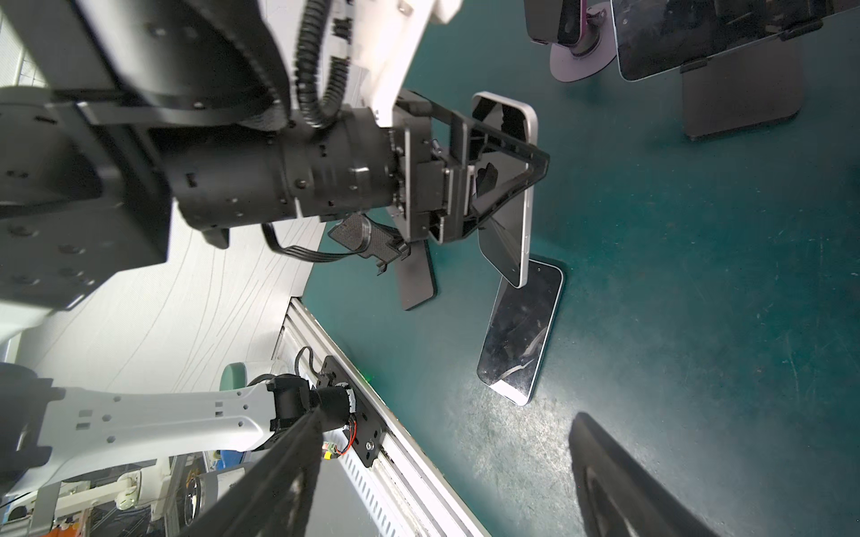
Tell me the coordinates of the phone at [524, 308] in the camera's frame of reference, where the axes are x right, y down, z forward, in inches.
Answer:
(3.5, 2.1, 13.2)
